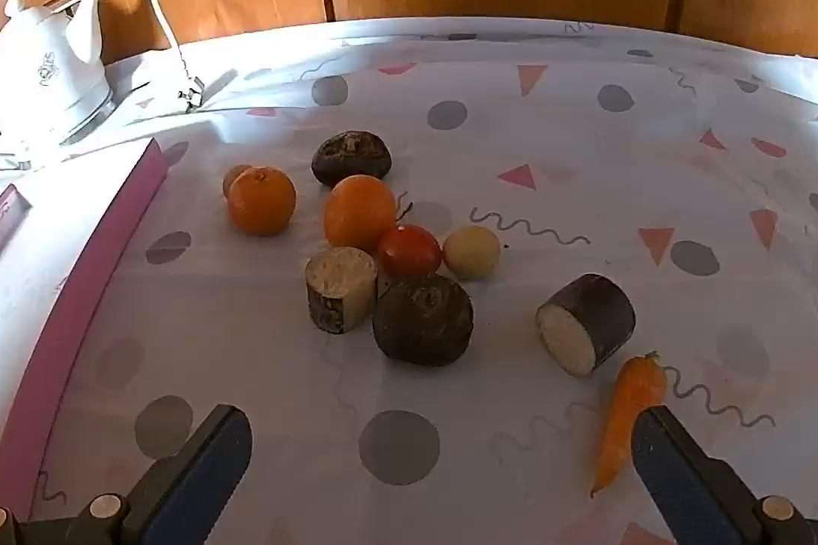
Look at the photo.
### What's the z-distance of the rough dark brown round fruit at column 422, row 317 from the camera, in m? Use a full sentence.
The estimated depth of the rough dark brown round fruit at column 422, row 317 from the camera is 0.185m.

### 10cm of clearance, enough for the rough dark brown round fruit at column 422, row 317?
yes

